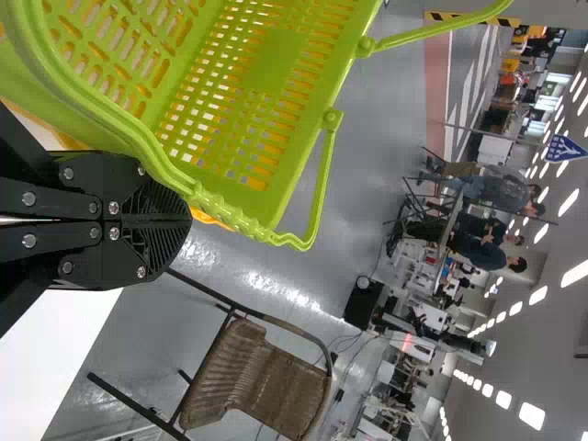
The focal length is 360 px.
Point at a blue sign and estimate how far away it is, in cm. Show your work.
Pixel: (562, 151)
Edge pixels: (566, 137), (566, 160)
Apparent span = 160 − 137 = 23 px
Physical span ≈ 34.3 cm
Depth = focal length × physical span ÷ apparent span = 360 × 34.3 ÷ 23 = 536.9 cm
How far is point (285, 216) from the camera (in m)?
2.32
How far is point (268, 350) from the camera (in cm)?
163.5
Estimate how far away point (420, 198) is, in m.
5.75
